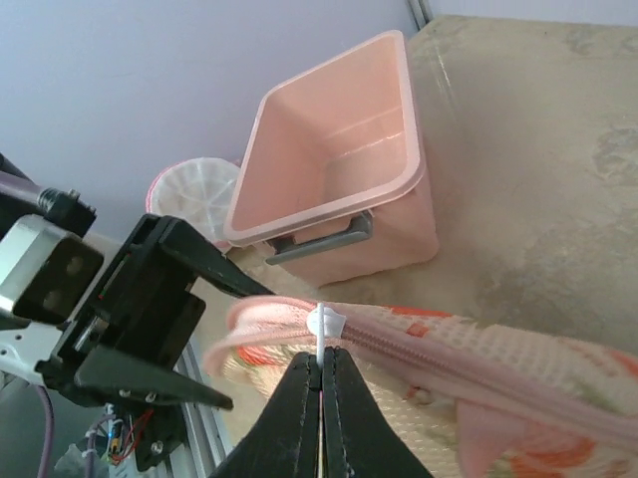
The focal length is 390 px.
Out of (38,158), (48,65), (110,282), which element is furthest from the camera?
(38,158)

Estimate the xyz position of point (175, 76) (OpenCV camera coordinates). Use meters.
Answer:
(-0.237, -0.266, 0.640)

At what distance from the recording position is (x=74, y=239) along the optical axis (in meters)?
0.179

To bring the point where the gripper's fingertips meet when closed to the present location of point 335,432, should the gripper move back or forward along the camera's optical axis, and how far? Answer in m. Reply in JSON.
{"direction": "back", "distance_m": 0.034}

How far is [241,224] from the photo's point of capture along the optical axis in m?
0.422

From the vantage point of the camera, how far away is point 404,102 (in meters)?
0.384

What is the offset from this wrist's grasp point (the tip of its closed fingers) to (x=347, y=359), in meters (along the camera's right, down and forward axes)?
(0.006, -0.006, -0.010)

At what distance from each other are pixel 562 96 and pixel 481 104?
99mm

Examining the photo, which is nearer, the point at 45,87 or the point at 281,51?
the point at 45,87

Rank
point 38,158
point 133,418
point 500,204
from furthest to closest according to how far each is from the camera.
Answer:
point 38,158
point 133,418
point 500,204

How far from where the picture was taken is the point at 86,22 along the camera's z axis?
21.79 inches

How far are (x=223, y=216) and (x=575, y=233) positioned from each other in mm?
444

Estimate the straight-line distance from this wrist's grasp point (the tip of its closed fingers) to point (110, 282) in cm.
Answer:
17.3

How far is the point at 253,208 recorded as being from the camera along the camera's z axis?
1.481 ft

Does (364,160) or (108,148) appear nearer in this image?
(364,160)

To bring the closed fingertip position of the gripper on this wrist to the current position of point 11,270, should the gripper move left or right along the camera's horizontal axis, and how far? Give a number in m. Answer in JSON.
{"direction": "left", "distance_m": 0.130}

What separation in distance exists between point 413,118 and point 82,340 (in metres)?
0.312

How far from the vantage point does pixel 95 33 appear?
56.4 cm

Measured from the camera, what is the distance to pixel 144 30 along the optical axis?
589mm

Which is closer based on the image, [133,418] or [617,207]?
[617,207]

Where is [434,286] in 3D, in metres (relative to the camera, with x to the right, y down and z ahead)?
(0.122, 0.053, 0.415)

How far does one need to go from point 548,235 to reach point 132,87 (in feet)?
2.049

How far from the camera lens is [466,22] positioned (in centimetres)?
69.3

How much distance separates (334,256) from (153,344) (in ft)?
0.696

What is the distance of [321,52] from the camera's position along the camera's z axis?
0.734 m

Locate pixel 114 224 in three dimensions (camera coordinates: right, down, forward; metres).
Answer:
(-0.377, -0.023, 0.713)

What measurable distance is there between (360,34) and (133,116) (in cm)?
44.7
